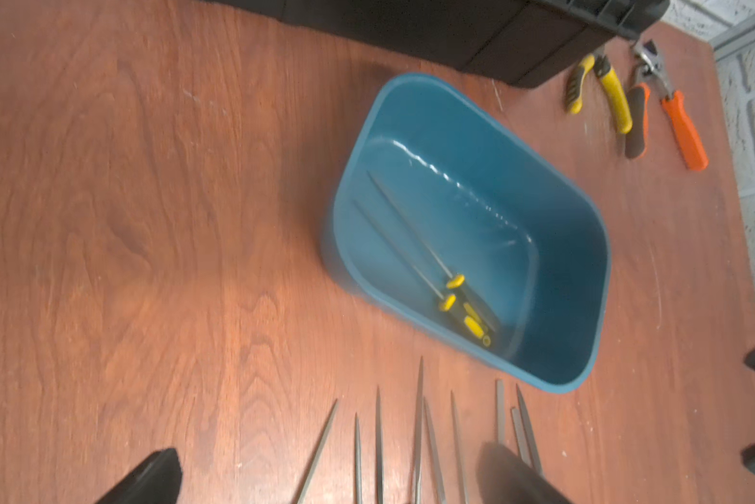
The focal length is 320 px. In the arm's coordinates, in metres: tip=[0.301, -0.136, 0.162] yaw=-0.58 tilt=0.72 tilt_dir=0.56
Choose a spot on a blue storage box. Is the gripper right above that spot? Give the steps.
Blue storage box: pixel (507, 221)
Spot straight below the gripper: (261, 380)
Error right in the image: about 0.235 m
Error up in the image: about 0.134 m
Image right, in the arm's axes = (cos(yaw), sin(yaw)) = (cos(-0.58), sin(-0.58)) = (0.836, -0.548)
Image up, in the arm's axes = (-sin(yaw), cos(yaw)) = (0.548, 0.836)
Move = error right * image right + error up * image up = 0.235 * (0.836, -0.548) + 0.134 * (0.548, 0.836) = (0.270, -0.017) m
New position = tip + move = (0.301, -0.136) + (0.270, -0.017) = (0.571, -0.153) m
Length of the move = sqrt(0.270^2 + (-0.017)^2) = 0.271 m
Lined up (within 0.02 m)? 0.271 >= 0.02, so no
